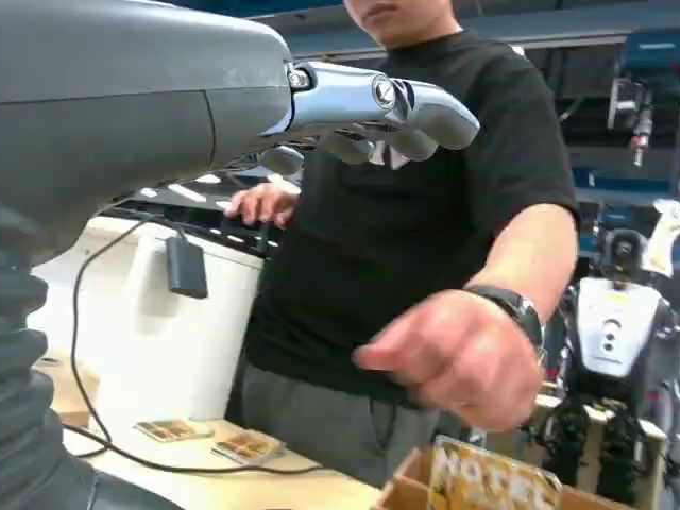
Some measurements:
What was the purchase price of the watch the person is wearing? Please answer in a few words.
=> Cannot be determined from the photo.
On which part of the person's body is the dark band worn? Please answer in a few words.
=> On the person's wrist.
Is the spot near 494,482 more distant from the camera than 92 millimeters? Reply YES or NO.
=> YES
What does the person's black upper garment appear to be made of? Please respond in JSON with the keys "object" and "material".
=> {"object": "black upper garment", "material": "fabric"}
